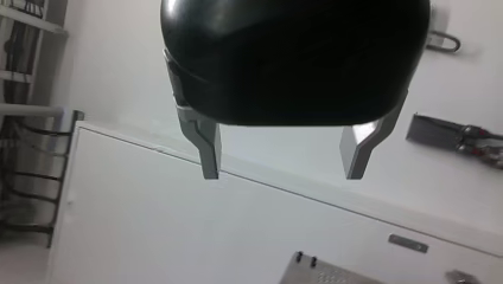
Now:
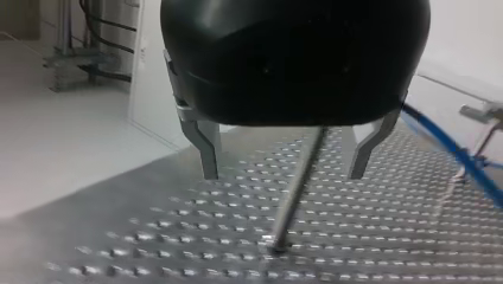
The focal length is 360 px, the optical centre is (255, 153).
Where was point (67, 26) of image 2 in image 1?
out of view
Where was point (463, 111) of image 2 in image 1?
[392, 239]
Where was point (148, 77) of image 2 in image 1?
[75, 230]
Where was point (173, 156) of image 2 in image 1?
out of view
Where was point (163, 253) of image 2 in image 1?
out of view
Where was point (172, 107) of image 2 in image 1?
[104, 259]
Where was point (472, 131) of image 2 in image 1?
[404, 255]
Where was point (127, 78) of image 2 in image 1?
[45, 230]
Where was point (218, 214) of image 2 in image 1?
out of view
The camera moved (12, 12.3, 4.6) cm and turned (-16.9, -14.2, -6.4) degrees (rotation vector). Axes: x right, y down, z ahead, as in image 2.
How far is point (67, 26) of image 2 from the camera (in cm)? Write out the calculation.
Match in image 1: out of view, so can't triangulate
Estimated depth ≈ 171.0 cm
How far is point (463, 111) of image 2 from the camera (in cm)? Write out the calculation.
Match in image 1: (392, 239)
Lens distortion: small
With the camera's turn undone = (392, 239) rotated by (16.9, 14.2, 6.4) degrees = (494, 156)
Shift in y = 156 - 111 = 45 px
Pixels from centre = 156 - 153 = 3 px
Depth = (focal length × move down - pixels from centre × move ahead) / shift = (360 × 12.3 - 3 × 4.6) / 45 = (4428 - 13.8) / 45 = 4414.2 / 45 = 98.1 cm
